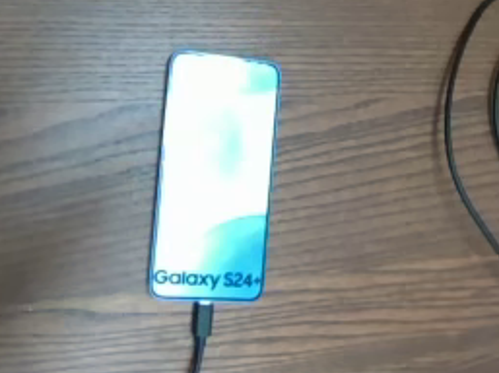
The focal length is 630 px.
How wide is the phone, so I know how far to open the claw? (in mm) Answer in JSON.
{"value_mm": 76}
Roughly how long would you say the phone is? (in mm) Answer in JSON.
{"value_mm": 157}
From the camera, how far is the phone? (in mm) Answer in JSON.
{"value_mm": 416}
